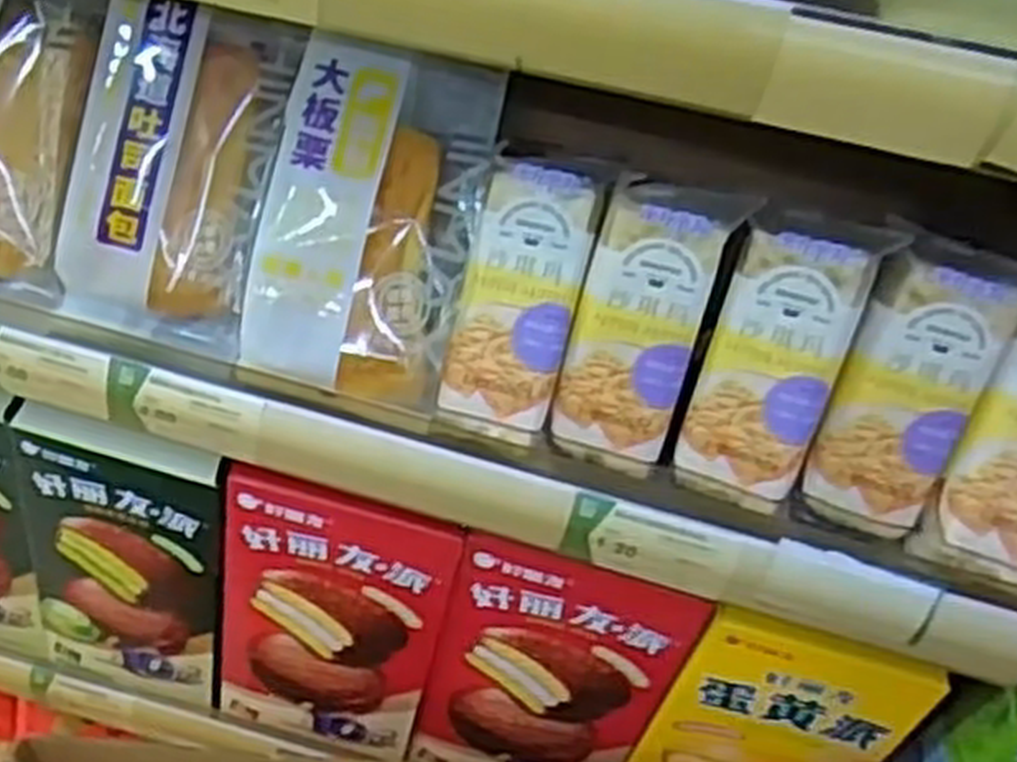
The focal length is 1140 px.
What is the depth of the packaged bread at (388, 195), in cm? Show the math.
Edge pixels: (410, 52), (325, 389)
Physical size ≈ 14.6 cm
Apparent size = √((410 − 325)² + (389 − 52)²) = 348 px
Depth = focal length × physical size ÷ apparent size = 1140 × 14.6 ÷ 348 = 47.8 cm
